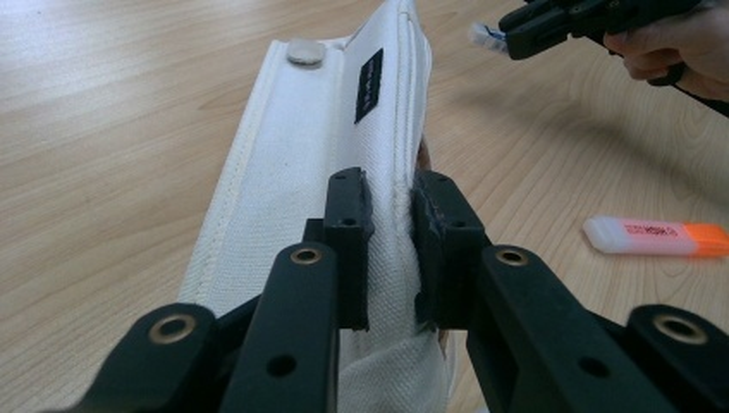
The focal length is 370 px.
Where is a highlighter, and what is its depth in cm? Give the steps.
Position in the image: (621, 236)
Edge pixels: (654, 254), (657, 221)
Size in the image = √((657 - 654)² + (254 - 221)²) = 33 px
Physical size ≈ 2.3 cm
Depth = focal length × physical size / size in the image = 370 × 2.3 / 33 = 25.8 cm
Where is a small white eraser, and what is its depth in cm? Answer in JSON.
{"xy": [306, 50], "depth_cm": 26.8}
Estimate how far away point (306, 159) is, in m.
0.215
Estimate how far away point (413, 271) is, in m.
0.100
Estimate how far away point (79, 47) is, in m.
0.236
